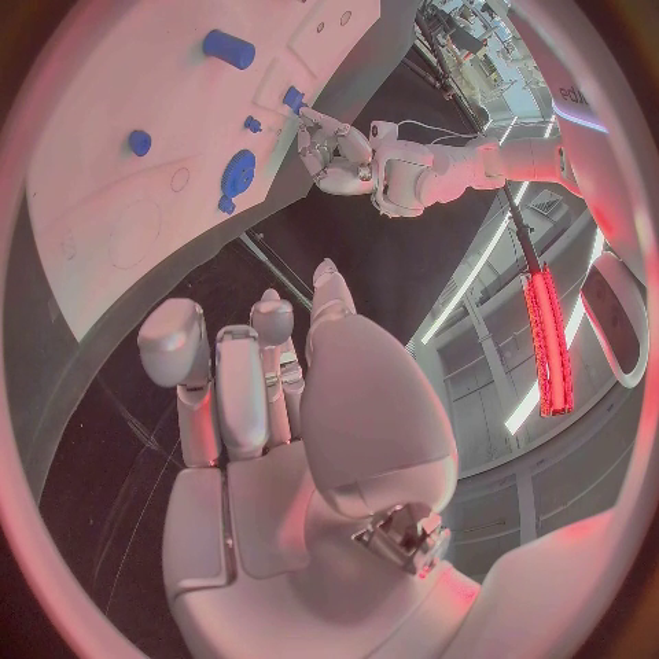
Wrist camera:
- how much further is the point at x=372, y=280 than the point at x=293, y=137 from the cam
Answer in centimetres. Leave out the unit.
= 93.1
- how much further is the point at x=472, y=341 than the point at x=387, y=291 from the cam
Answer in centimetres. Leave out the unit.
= 107.0
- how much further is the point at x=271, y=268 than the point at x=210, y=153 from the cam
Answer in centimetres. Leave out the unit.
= 79.4
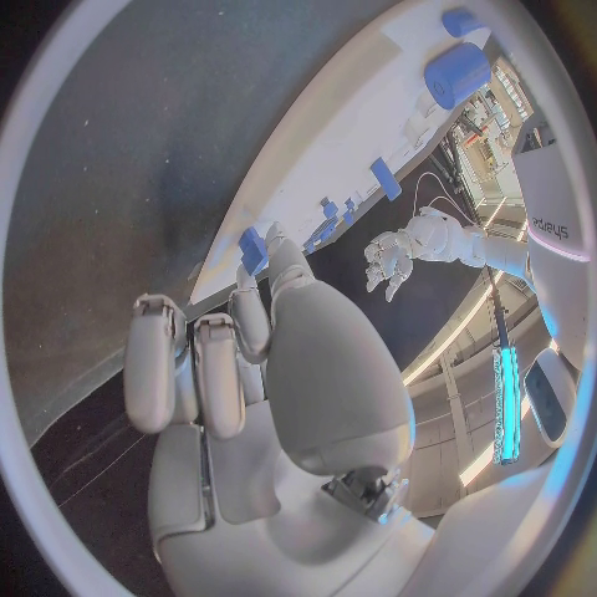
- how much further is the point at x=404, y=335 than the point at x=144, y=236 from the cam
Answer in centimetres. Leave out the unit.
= 113.4
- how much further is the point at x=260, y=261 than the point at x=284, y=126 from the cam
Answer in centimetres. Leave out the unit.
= 5.7
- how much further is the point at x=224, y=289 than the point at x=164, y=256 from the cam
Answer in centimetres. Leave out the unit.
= 13.2
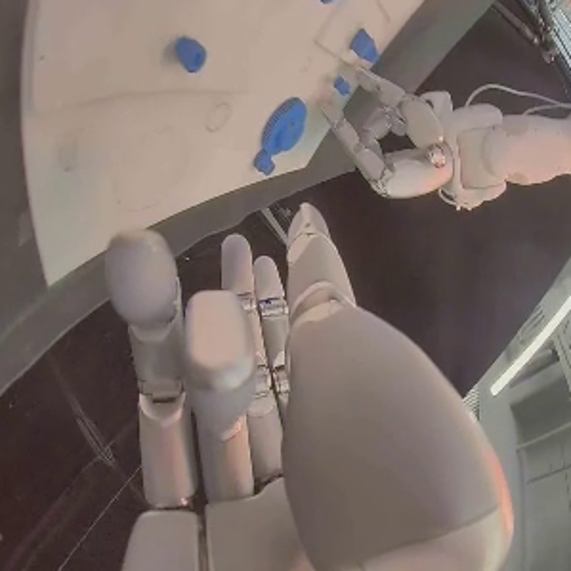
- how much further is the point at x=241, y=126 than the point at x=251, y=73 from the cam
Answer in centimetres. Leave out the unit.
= 5.0
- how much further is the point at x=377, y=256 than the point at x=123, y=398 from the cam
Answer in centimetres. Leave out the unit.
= 50.9
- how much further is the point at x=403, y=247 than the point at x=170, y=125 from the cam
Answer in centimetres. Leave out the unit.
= 92.1
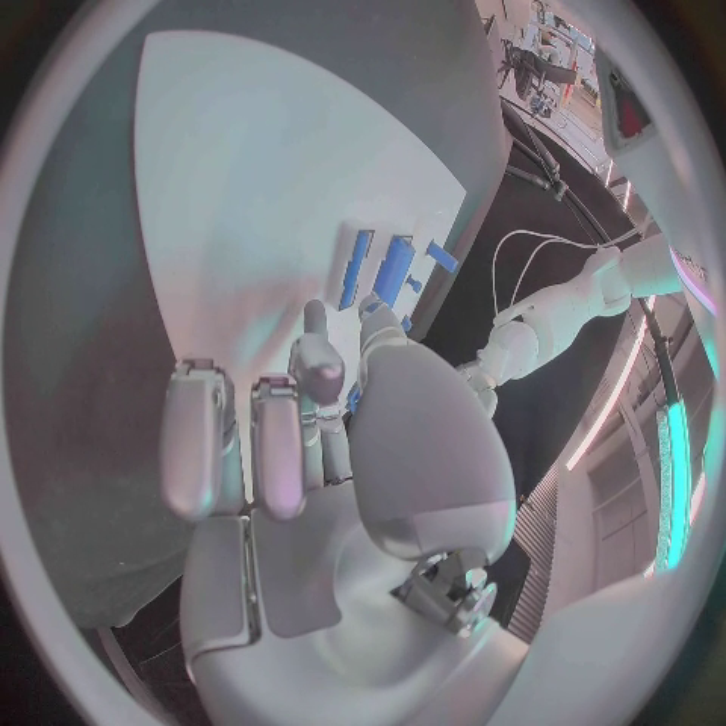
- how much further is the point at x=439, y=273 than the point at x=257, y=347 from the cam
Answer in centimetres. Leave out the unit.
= 28.6
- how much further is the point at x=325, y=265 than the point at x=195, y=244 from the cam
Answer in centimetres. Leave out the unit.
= 7.0
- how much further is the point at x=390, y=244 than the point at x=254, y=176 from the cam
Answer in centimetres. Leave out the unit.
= 8.5
